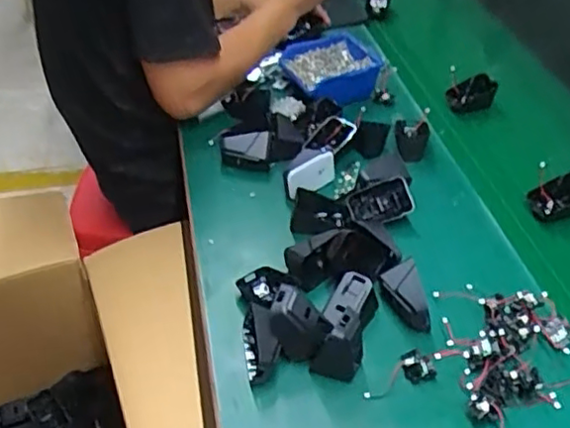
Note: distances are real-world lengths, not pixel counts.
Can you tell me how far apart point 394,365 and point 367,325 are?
49mm

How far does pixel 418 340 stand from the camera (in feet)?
1.99

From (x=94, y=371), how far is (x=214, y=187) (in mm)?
393

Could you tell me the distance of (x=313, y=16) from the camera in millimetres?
1003

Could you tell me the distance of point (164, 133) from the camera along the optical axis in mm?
823

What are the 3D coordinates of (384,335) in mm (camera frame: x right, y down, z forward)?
(96, 117, 614)

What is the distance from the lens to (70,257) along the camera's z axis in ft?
2.72

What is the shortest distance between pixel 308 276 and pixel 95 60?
14.55 inches

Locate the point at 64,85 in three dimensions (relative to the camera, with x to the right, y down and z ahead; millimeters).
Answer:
(-282, -164, 797)

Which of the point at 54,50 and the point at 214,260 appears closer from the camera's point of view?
the point at 214,260

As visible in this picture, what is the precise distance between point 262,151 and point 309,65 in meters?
0.20

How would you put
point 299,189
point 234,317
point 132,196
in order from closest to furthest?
point 234,317 → point 299,189 → point 132,196

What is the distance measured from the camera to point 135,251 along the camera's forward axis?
82.2 centimetres

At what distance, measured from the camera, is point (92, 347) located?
2.894 ft

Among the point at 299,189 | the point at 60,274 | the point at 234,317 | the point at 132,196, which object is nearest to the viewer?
the point at 234,317

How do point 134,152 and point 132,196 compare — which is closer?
point 134,152

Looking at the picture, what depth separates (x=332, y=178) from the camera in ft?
2.55

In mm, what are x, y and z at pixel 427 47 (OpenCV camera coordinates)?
(393, -459, 1736)

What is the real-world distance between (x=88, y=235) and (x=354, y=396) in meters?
0.66

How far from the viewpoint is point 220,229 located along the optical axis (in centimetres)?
71.7

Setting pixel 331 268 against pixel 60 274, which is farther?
pixel 60 274

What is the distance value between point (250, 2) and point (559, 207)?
57.0 cm

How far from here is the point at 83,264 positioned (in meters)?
0.82
